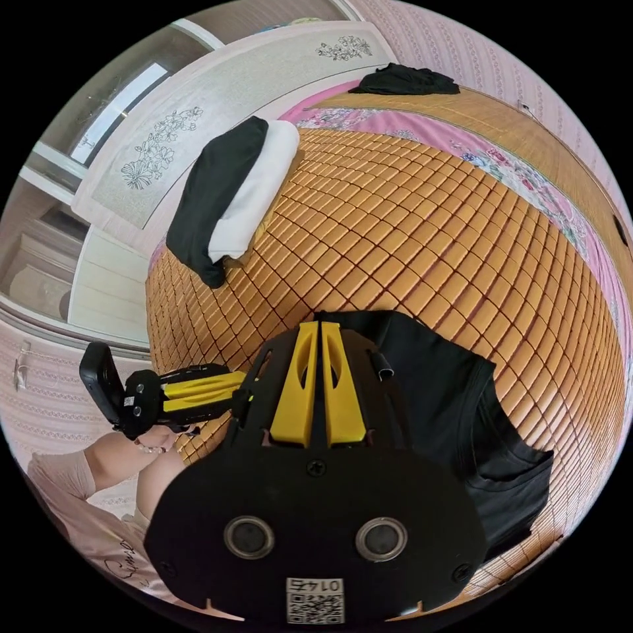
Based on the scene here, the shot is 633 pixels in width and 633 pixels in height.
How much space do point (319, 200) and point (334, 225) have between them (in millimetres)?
65

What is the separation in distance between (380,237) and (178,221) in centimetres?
37.4

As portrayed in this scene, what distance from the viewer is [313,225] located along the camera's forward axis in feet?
0.798

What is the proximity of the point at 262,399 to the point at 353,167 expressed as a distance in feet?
1.183

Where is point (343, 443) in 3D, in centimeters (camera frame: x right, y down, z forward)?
(0.9, 4.1, 5.6)

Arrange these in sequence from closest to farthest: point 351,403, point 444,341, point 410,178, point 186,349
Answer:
point 351,403 → point 444,341 → point 410,178 → point 186,349

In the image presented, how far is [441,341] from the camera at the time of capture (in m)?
0.158

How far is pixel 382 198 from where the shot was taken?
0.215 meters

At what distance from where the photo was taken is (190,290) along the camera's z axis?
0.337 meters

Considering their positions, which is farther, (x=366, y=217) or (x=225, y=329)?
(x=225, y=329)

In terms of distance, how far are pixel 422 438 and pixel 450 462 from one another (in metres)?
0.047

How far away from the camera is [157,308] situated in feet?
1.342

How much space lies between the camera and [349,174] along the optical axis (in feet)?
0.813

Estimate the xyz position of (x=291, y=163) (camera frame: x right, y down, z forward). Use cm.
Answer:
(-4.5, -26.6, 23.7)

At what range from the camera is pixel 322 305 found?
21.2 cm

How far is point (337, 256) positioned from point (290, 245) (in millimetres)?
78

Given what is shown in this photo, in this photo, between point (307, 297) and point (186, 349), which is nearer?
point (307, 297)

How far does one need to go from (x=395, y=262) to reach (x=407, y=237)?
40mm

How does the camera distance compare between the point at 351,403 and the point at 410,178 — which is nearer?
the point at 351,403

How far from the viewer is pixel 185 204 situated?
270 mm

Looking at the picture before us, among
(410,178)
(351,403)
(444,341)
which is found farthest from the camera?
(410,178)

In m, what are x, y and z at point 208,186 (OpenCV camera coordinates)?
(-0.203, -0.254, 0.250)

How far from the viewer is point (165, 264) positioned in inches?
17.92
